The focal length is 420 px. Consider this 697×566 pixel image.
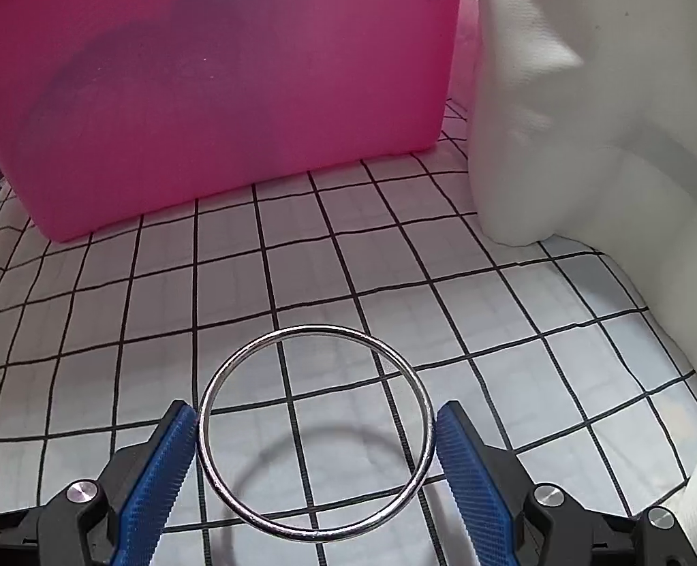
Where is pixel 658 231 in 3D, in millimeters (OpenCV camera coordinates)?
(168, -30, 181)

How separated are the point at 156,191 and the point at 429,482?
22.6cm

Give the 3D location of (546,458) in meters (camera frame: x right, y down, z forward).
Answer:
(0.078, 0.066, 0.140)

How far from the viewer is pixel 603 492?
0.127 m

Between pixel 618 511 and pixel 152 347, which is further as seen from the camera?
pixel 152 347

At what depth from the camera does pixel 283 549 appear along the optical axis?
120mm

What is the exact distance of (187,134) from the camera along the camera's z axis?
22.1 cm

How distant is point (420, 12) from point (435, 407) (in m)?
0.215

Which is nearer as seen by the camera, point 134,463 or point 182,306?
point 134,463

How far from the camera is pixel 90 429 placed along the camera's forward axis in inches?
5.86

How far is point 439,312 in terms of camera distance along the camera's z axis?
0.632 feet

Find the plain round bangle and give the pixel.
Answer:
(315, 434)

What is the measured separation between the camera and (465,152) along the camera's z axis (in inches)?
11.76

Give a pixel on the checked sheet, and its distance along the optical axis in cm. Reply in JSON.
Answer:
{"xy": [552, 324], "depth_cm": 18.6}

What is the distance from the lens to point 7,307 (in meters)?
0.201

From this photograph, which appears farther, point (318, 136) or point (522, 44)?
point (318, 136)

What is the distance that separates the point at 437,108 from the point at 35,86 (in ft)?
0.825

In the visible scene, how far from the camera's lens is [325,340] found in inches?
7.19

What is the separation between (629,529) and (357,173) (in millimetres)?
255
